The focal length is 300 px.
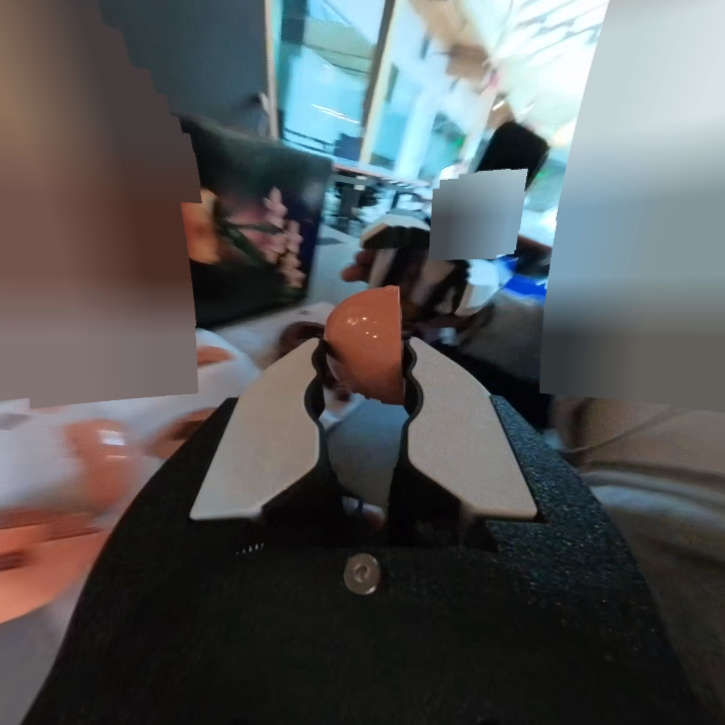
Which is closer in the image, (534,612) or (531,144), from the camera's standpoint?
(534,612)

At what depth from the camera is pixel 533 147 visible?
0.741 ft

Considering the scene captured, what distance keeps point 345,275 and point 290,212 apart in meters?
0.162

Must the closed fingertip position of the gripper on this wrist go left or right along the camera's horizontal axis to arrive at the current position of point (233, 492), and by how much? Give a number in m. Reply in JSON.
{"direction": "left", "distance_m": 0.028}

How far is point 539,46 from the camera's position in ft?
14.481

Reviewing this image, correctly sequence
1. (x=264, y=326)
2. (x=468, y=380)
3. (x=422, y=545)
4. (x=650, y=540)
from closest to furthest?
(x=468, y=380) → (x=650, y=540) → (x=422, y=545) → (x=264, y=326)

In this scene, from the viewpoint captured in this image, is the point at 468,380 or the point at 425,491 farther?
the point at 468,380

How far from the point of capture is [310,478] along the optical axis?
70 millimetres

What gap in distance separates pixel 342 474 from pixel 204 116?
42.0cm

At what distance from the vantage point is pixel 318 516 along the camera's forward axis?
0.191 meters

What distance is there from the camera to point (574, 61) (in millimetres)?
4348

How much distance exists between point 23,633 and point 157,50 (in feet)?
1.494

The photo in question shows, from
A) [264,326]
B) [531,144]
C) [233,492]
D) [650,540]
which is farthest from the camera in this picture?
[264,326]

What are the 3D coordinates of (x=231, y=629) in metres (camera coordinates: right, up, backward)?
(-0.019, -0.039, -0.044)

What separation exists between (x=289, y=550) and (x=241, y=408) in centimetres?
4.7

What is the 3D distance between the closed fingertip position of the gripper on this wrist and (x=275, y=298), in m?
0.299

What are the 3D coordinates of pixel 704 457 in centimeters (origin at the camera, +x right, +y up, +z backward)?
(16.9, -4.7, -15.1)

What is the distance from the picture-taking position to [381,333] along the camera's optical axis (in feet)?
0.391

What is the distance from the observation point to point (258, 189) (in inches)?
12.02

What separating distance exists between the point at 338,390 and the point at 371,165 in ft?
18.311

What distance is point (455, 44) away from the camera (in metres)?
4.984

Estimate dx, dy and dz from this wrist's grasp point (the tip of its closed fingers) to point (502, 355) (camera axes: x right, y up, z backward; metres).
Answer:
(0.155, -0.001, -0.193)

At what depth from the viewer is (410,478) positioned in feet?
0.232

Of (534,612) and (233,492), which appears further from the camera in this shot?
(233,492)

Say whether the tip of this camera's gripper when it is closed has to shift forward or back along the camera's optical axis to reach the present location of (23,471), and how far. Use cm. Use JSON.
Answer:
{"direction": "forward", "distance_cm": 3.8}

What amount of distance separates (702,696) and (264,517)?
17.1cm

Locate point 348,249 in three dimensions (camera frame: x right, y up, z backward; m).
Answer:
(-0.037, 0.294, -0.791)
